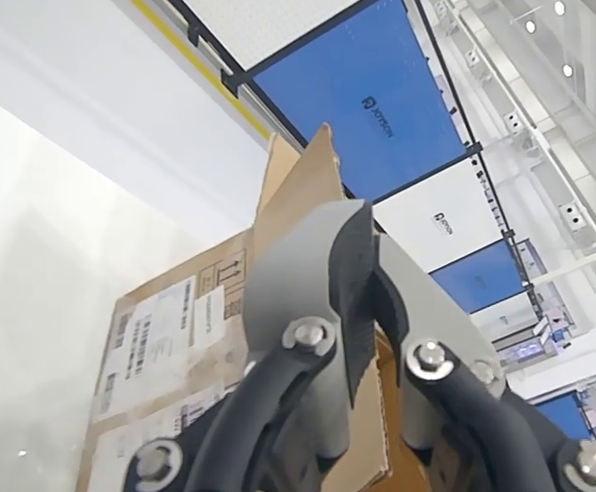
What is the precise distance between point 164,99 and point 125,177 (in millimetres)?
580

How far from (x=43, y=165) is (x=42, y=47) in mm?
1307

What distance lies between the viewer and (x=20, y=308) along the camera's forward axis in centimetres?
37.1

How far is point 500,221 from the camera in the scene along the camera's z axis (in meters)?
3.915

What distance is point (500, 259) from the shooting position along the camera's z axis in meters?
4.463

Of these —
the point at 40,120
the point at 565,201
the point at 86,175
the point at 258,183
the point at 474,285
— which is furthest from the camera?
the point at 565,201

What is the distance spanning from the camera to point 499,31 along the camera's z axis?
982.1 cm

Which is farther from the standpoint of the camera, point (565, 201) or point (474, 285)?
point (565, 201)

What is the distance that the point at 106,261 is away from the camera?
46.2cm

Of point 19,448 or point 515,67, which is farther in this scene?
point 515,67

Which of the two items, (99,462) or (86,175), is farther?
(86,175)

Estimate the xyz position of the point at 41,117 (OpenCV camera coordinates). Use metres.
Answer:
(-0.732, -0.368, 1.368)

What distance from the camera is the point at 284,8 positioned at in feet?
7.451

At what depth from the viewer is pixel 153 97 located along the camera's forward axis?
1.924 meters

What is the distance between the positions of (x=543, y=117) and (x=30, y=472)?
432.66 inches

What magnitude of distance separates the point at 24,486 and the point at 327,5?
2422 millimetres

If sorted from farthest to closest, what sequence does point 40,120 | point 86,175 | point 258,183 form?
point 258,183, point 40,120, point 86,175

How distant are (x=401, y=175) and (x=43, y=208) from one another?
3.119 metres

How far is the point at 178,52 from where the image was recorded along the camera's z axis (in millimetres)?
2265

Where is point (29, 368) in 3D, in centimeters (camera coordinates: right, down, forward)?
(-19.7, 9.0, 35.5)

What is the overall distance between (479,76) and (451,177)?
289.61 inches

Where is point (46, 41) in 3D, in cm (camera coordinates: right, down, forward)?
(-80.5, -65.5, 151.4)

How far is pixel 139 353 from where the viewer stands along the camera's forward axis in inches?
15.28
